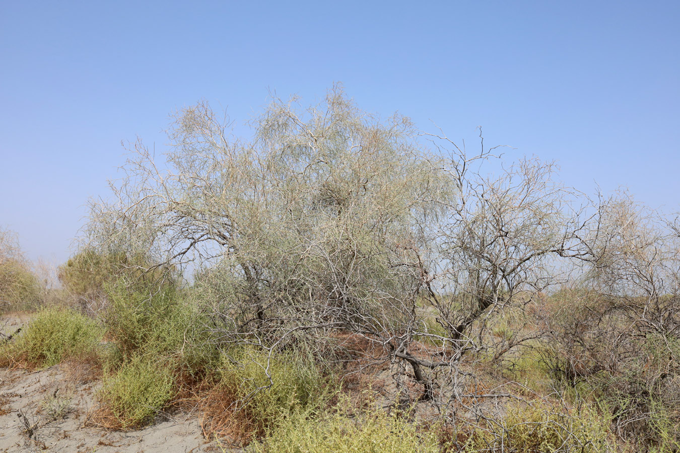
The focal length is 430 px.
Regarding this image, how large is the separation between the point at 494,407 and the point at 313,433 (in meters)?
2.00

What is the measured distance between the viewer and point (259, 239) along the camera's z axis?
5.95 meters

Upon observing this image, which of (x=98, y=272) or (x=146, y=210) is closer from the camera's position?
(x=146, y=210)

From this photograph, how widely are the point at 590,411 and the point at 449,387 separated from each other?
1.34 meters

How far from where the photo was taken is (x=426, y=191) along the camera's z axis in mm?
6988

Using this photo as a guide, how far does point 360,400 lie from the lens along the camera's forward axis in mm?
5082

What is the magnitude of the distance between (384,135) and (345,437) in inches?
248

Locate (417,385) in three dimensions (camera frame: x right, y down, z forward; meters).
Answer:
(1.04, 2.14, 5.83)

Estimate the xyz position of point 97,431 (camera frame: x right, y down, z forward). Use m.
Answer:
(-2.95, 2.50, 5.29)

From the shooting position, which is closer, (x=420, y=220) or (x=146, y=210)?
(x=146, y=210)

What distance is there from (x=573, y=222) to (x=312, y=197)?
3958mm

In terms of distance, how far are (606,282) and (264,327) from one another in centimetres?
461

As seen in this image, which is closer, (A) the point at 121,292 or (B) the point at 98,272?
(A) the point at 121,292

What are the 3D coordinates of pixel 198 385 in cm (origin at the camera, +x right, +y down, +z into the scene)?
(-197, 220, 603)

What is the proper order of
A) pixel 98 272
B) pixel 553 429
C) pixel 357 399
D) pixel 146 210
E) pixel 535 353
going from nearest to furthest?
pixel 553 429
pixel 357 399
pixel 146 210
pixel 535 353
pixel 98 272

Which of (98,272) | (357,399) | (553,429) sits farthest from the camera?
(98,272)

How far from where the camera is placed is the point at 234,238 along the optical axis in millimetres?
6070

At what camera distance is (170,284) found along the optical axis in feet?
23.0

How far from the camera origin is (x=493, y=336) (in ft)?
22.4

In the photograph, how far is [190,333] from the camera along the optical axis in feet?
19.9

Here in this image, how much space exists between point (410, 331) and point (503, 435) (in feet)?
7.06

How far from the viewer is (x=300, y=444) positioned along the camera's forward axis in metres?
3.59

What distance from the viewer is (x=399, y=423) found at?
11.6 feet
